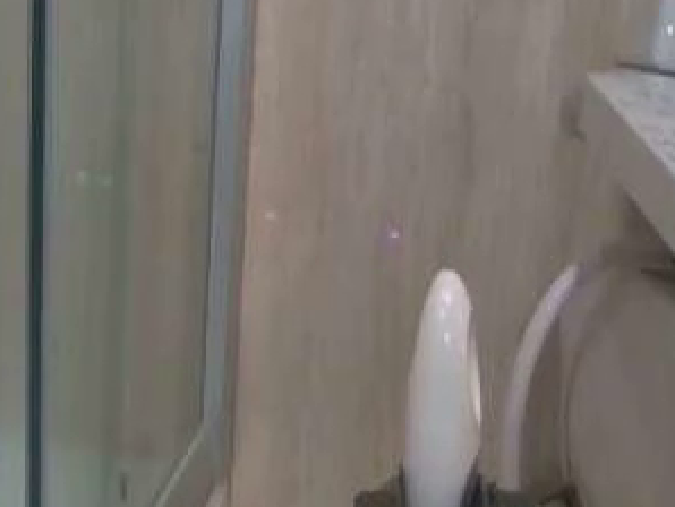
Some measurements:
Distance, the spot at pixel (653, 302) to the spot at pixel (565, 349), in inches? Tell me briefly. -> Approximately 3.7 in.
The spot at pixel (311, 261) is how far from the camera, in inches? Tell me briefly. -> Somewhere near 30.5 in.
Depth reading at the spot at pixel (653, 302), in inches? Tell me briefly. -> Its depth is about 19.0 in.
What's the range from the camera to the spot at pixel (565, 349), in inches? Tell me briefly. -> Around 22.1 in.
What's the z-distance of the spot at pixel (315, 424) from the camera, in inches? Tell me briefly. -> I'd estimate 31.0 in.
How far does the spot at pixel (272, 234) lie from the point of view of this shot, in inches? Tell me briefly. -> Around 30.5 in.
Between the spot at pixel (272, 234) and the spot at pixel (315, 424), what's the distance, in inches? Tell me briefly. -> About 6.2 in.
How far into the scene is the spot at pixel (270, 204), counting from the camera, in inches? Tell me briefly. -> Roughly 30.4 in.
